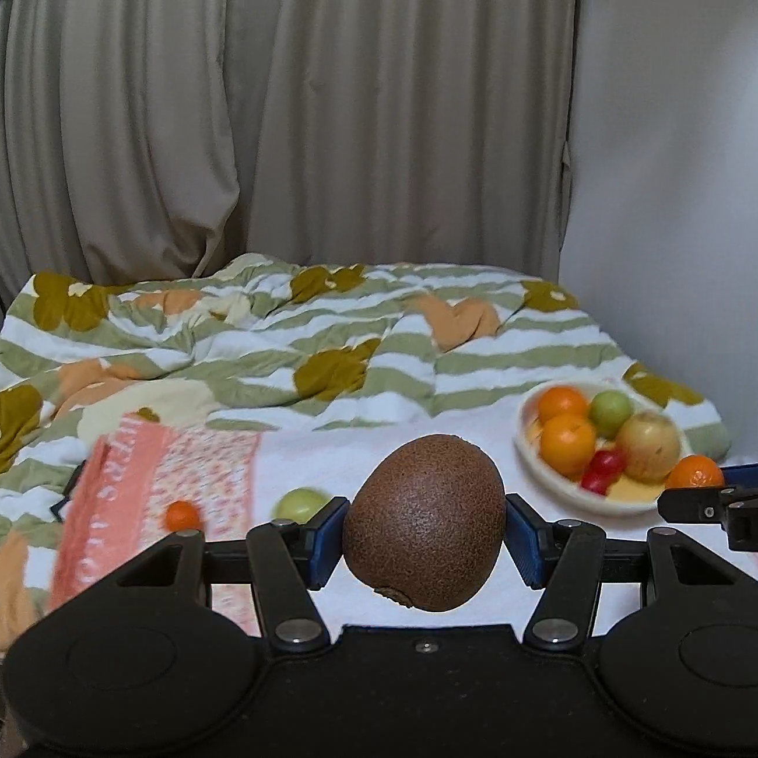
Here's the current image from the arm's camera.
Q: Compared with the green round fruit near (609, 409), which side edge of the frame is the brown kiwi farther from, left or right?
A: Right.
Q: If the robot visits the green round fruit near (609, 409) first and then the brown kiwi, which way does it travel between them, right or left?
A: Left.
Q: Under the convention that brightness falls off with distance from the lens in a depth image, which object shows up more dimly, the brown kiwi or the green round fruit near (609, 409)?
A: The green round fruit.
